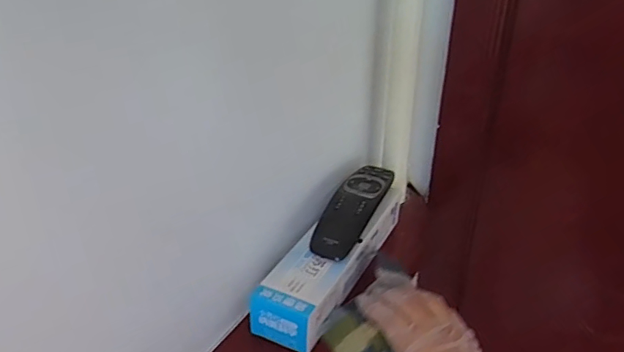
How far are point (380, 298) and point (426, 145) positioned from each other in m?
0.26

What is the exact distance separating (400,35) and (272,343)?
346 mm

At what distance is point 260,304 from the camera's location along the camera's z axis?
0.44 m

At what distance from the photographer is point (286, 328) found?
439 millimetres

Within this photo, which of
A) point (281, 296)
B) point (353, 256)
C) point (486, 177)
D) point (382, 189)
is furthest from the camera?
point (486, 177)

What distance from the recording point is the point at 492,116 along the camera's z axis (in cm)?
61.6

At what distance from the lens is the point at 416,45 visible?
1.843ft

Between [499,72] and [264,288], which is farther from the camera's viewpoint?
[499,72]

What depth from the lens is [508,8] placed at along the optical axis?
554 mm

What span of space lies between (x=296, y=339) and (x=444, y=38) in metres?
0.37

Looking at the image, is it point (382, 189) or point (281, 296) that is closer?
point (281, 296)

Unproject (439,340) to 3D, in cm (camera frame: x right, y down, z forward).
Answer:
(10.4, 13.5, 43.1)

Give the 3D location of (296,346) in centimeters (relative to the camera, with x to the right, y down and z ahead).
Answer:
(-1.3, 14.4, 44.4)

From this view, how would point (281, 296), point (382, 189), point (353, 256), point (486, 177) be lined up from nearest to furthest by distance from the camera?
point (281, 296) → point (353, 256) → point (382, 189) → point (486, 177)

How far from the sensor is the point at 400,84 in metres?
0.59

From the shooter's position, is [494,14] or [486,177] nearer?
[494,14]

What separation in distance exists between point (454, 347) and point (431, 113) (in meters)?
0.30

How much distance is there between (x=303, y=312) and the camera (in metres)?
0.43

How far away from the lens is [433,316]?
44.7 cm

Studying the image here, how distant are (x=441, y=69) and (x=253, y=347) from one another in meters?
0.38

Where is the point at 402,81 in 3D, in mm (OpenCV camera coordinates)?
(102, -106, 589)

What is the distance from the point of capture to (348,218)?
0.51 metres

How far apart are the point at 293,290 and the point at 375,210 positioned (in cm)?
13.6
